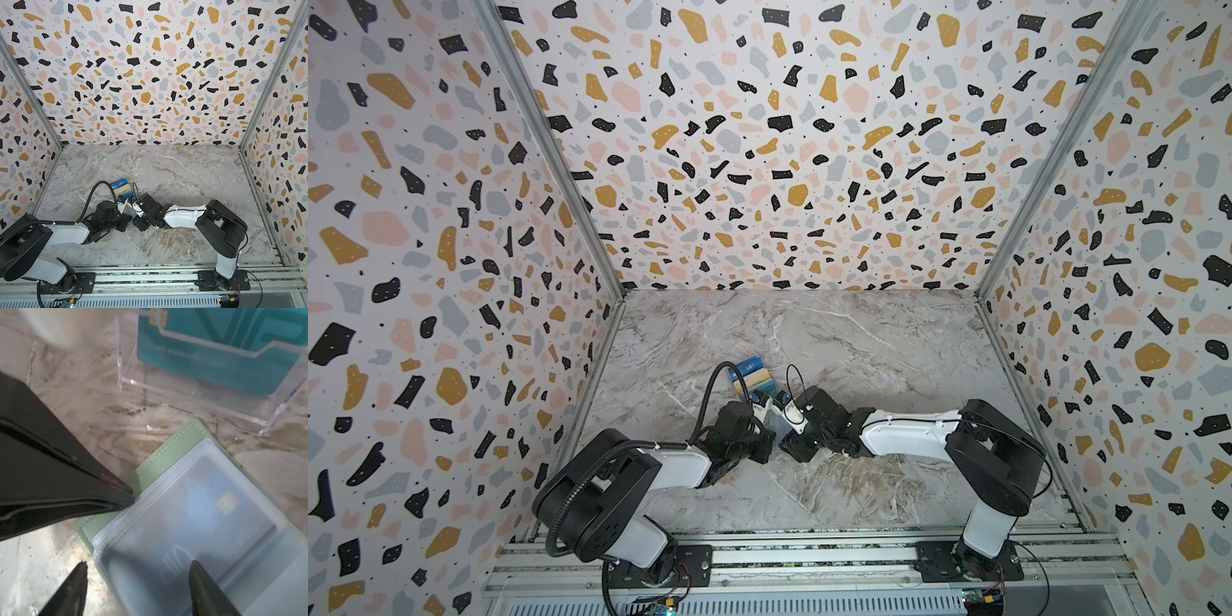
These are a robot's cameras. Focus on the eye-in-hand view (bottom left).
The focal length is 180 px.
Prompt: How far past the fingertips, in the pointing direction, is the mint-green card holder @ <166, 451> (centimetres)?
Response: about 5.0 cm

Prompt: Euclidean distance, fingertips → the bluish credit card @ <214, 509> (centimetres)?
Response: about 5.3 cm

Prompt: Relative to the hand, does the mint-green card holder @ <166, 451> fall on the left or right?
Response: right

